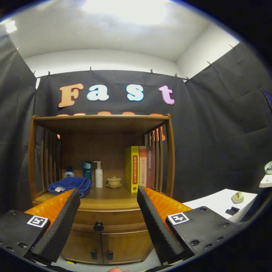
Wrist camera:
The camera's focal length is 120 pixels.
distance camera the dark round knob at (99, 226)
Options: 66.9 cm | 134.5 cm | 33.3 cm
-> 33.3 cm
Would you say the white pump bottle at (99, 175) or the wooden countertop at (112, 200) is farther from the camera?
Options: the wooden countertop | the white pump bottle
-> the white pump bottle
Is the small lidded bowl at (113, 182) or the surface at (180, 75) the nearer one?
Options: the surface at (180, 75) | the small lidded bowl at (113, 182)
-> the small lidded bowl at (113, 182)
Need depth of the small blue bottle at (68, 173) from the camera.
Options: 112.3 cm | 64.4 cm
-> 64.4 cm
